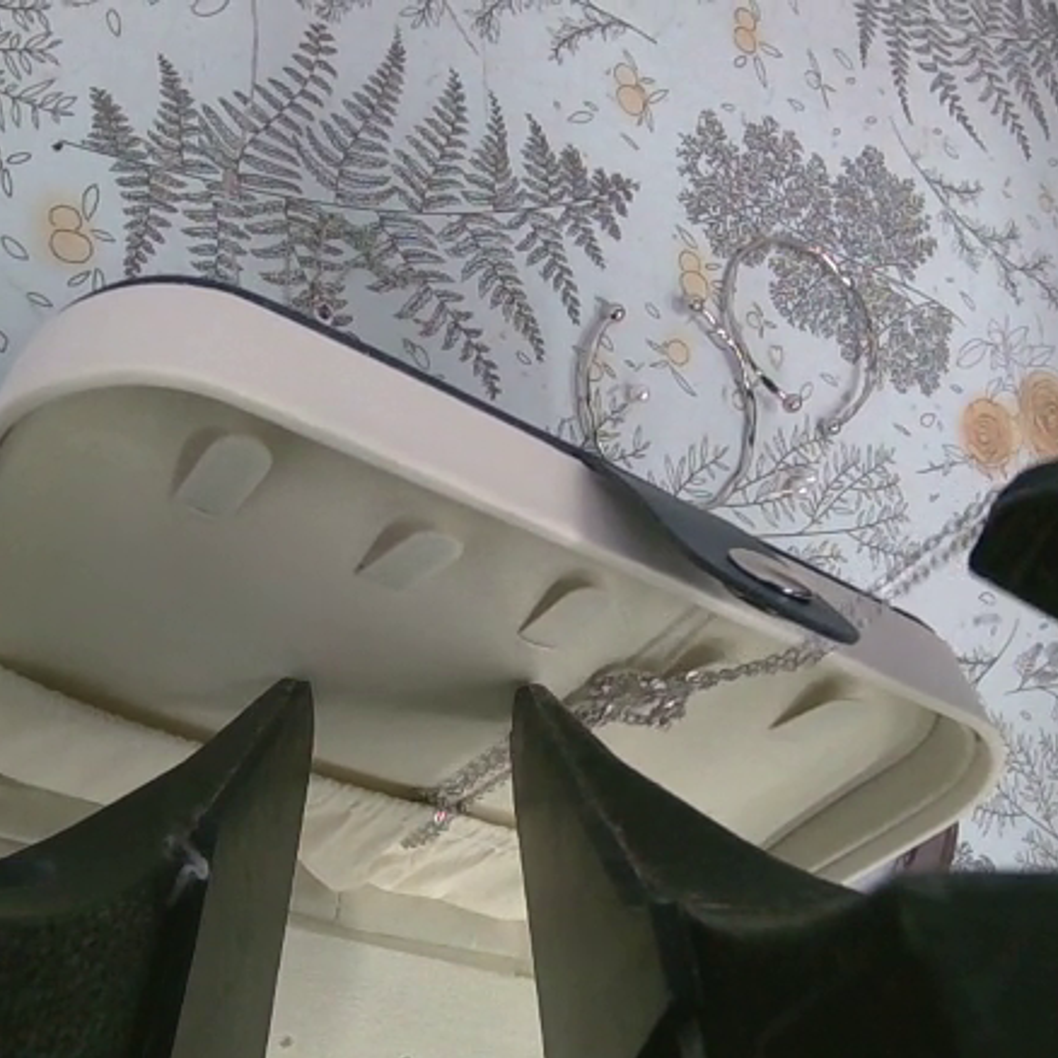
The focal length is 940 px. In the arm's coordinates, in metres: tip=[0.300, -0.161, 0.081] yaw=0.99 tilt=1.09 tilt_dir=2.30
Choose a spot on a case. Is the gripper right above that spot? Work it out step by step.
Case: at (216, 501)
Going straight down, the gripper lands at: (399, 710)
Offset right in the image ≈ -0.037 m
Offset up in the image ≈ 0.025 m
Image right, in the arm's axes = (cos(yaw), sin(yaw)) = (cos(0.99), sin(0.99)) = (0.549, 0.836)
Image up, in the arm's axes = (-sin(yaw), cos(yaw)) = (-0.836, 0.549)
Move = offset right × image right + offset up × image up = -0.037 × (0.549, 0.836) + 0.025 × (-0.836, 0.549) = (-0.041, -0.017) m
New position = tip + move = (0.300, -0.161) + (-0.041, -0.017) = (0.259, -0.178) m
Distance to move = √((-0.041)² + (-0.017)²) = 0.044 m
Lined up (within 0.02 m)? 0.044 ≥ 0.02, so no
